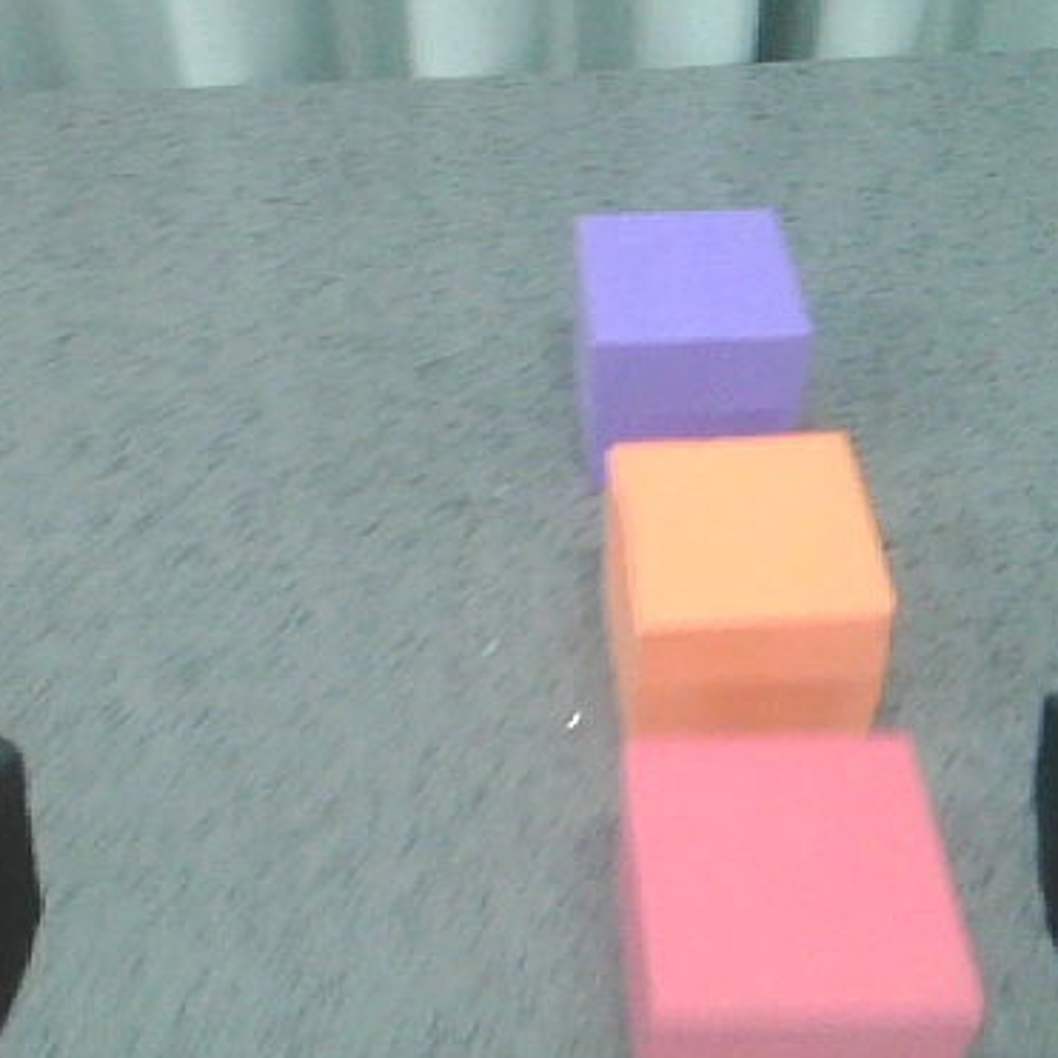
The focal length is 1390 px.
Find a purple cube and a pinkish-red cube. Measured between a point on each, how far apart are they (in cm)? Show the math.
Purple cube: pixel (694, 329), depth ≈ 38.7 cm
Pinkish-red cube: pixel (797, 948), depth ≈ 25.9 cm
Difference across the image ≈ 12.8 cm
Depth difference = 38.7 - 25.9 = 12.8 cm
Total distance = √(difference across the image² + depth difference²) = √(12.8² + 12.8²) = 18.1 cm
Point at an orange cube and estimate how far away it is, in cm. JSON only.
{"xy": [745, 571], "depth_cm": 32.2}
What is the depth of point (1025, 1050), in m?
0.31
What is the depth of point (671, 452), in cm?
34.9
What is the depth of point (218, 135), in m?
0.56
